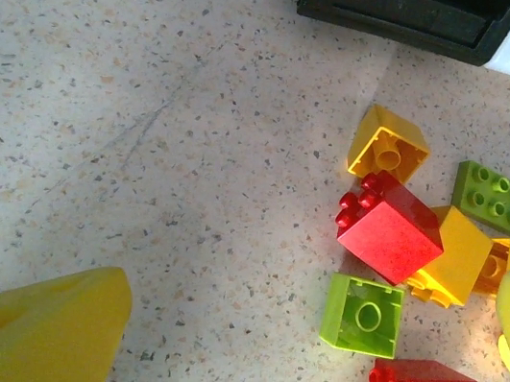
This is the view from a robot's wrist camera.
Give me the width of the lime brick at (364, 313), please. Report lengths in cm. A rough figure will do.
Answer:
Best guess: 4 centimeters.
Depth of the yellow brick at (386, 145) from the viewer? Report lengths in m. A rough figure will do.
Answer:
0.19 meters or so.
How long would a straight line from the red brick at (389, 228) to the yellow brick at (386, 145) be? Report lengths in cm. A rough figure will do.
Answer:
Estimated: 5 centimeters.
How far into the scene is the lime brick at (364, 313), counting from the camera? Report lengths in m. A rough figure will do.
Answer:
0.18 meters from the camera.
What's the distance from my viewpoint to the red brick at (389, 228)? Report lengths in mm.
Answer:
Maybe 168 millimeters.
